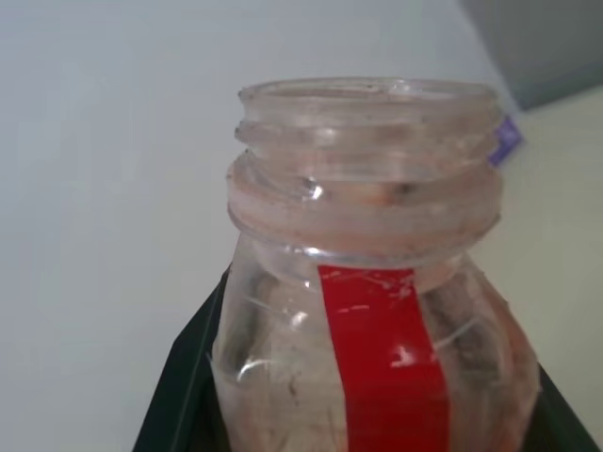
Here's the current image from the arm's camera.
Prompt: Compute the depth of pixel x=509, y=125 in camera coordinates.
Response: ~53.2 cm.

